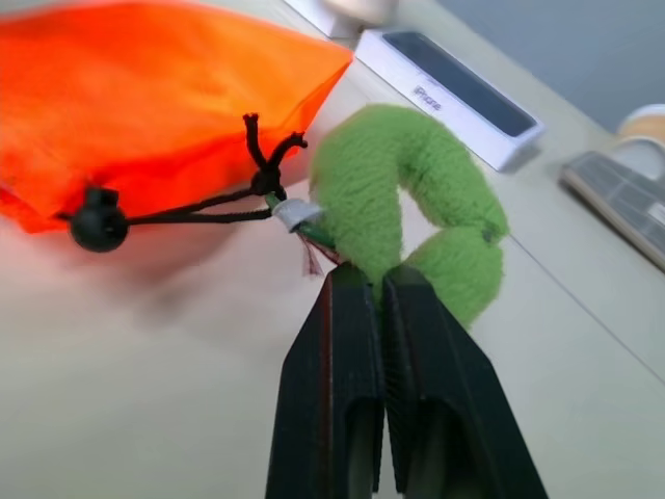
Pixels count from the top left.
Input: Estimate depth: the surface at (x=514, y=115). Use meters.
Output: 0.371m.
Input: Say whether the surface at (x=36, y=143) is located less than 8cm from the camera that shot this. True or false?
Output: False.
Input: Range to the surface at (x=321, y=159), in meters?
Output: 0.103m.
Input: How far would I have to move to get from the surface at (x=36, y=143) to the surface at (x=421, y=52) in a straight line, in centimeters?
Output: 34.6cm.
